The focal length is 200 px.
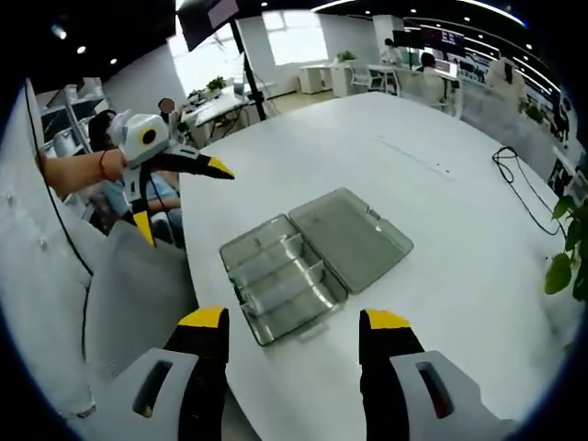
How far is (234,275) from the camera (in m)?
0.238

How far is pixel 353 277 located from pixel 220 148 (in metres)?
0.661

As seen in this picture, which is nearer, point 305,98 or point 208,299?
point 208,299

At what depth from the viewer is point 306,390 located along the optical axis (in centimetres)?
16.7

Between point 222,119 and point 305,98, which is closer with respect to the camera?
point 222,119

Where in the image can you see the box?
[281, 280]

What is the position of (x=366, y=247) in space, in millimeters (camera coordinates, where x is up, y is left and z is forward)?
(-31, -99, 256)

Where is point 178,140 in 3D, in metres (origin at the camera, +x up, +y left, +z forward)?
(1.048, 1.433, 1.927)

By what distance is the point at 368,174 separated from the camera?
395mm

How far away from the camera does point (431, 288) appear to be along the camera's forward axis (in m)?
0.214

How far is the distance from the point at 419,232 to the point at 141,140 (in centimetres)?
44.6

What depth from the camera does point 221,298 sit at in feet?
0.877

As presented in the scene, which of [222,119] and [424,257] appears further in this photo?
[222,119]

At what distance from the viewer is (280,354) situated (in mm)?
203

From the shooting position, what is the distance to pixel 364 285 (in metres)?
0.209

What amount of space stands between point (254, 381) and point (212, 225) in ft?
0.992

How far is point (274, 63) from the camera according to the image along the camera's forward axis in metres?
3.538

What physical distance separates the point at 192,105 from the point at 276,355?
10.843ft
